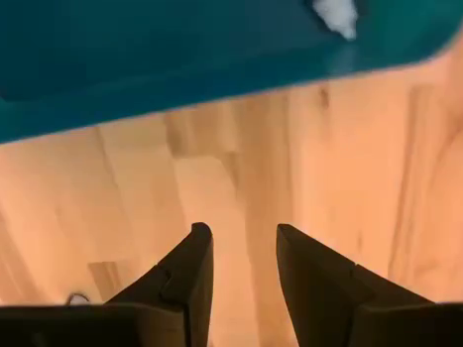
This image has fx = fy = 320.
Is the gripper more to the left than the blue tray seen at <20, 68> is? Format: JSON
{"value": false}
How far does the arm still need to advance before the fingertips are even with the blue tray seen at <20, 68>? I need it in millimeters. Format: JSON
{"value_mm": 111}
